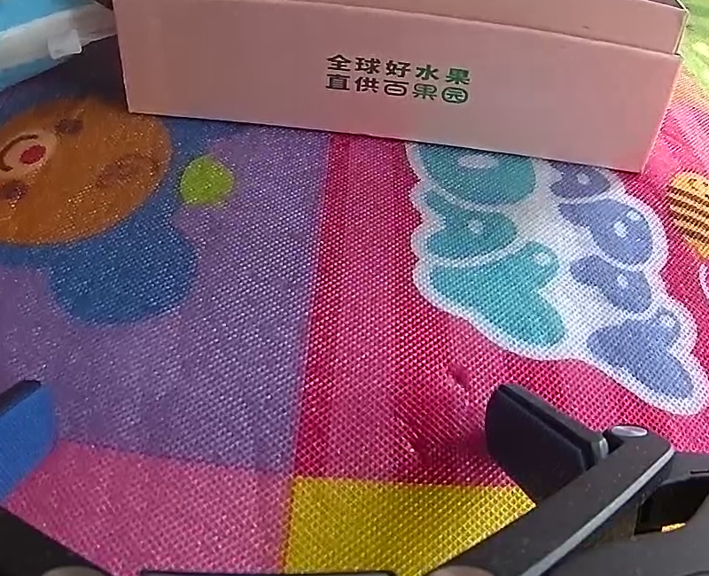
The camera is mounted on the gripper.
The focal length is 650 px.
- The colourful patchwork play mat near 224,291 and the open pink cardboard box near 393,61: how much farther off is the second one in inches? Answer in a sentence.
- My estimate is 1.2 in.
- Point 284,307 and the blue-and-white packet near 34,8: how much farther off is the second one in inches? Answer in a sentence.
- My estimate is 1.4 in.
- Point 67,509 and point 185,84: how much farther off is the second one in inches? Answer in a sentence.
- My estimate is 3.7 in.
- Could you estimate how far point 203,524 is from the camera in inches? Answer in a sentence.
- Its depth is about 5.3 in.
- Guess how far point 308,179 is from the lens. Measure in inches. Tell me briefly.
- Roughly 8.5 in from the viewpoint.
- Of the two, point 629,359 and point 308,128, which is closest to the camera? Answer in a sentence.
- Point 629,359 is closer.
